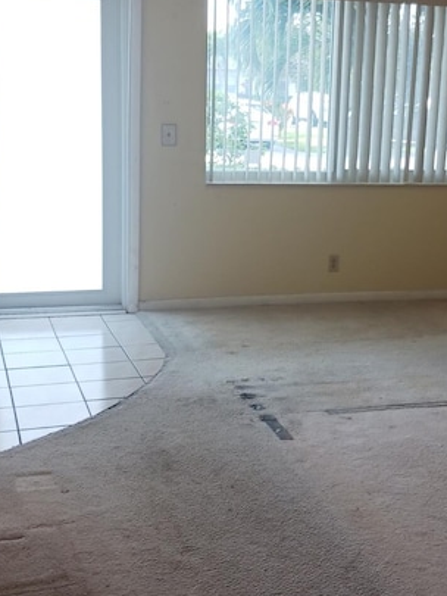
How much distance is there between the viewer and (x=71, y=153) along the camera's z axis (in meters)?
5.64

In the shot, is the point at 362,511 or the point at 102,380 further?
the point at 102,380

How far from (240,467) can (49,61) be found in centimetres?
310

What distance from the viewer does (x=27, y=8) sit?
540cm

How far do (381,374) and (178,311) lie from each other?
1667mm

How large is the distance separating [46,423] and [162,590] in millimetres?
1423

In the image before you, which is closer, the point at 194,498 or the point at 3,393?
the point at 194,498

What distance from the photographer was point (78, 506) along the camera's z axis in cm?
312

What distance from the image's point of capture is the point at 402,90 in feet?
19.3

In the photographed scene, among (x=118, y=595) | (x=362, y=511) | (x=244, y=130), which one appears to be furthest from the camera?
(x=244, y=130)

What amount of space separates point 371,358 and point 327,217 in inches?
56.6

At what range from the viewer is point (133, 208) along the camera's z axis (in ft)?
18.5

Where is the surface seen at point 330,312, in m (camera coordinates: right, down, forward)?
(0.69, 0.09, 5.81)

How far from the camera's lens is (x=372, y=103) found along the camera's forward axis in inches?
230

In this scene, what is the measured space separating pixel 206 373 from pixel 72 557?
5.95 ft

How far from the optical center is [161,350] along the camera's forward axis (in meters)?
4.94

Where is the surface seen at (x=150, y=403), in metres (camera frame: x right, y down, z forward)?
(-0.32, 0.47, 4.11)

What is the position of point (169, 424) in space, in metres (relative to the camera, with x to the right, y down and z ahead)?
(-0.22, 0.52, 3.86)

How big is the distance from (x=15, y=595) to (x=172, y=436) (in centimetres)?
120

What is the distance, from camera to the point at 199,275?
231 inches

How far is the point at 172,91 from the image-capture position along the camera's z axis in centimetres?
554

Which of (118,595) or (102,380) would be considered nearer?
(118,595)

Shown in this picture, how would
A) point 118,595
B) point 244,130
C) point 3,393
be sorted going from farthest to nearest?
point 244,130, point 3,393, point 118,595
